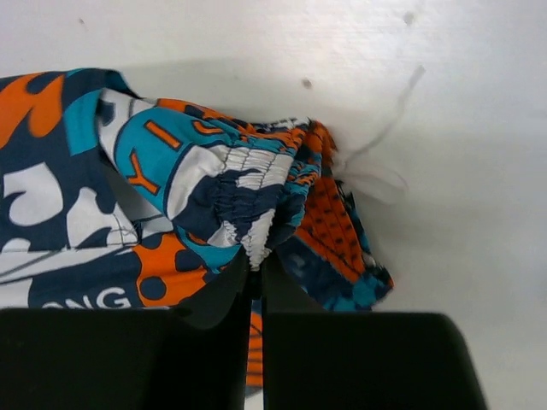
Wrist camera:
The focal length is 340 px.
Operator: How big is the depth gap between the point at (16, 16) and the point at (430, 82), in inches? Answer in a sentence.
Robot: How much farther the point at (16, 16) is than the point at (430, 82) from the camera: 3.6 in.
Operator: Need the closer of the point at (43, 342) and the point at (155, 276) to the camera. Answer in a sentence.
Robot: Of the point at (43, 342) and the point at (155, 276), the lower depth value goes to the point at (43, 342).
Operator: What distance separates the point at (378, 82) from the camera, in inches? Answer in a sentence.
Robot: From the lens, the point at (378, 82) is about 8.6 in away.
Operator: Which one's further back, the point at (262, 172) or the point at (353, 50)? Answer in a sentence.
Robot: Of the point at (262, 172) and the point at (353, 50), the more remote from the camera is the point at (353, 50).
